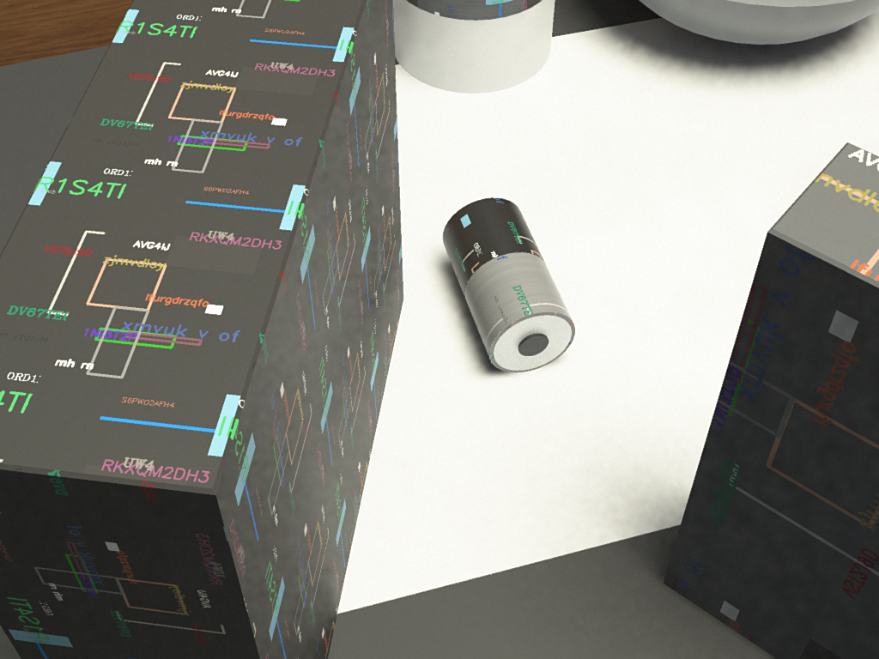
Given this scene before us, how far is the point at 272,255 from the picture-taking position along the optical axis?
0.255 m

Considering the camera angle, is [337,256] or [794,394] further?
[337,256]

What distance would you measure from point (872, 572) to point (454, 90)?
12.26 inches

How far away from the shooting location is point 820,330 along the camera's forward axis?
0.270 meters

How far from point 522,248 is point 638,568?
4.88 inches

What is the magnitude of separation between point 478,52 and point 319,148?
0.269 meters

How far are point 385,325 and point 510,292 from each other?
0.046 metres

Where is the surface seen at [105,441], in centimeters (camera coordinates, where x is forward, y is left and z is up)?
(22.4, 6.3, -2.1)

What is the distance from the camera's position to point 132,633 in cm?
26.9

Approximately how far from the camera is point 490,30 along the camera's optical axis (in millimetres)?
521

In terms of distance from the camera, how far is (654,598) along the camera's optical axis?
0.383m

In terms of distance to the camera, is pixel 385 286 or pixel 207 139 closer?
pixel 207 139

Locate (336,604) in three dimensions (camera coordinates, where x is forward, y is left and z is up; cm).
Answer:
(37.4, 3.2, -8.6)

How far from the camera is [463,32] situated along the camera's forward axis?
522 millimetres

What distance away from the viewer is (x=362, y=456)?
398 mm

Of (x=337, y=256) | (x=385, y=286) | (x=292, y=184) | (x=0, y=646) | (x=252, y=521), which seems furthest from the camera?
(x=385, y=286)

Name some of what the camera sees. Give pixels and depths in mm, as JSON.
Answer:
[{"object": "battery", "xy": [507, 286], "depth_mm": 427}]

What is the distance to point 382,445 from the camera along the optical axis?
0.421 meters
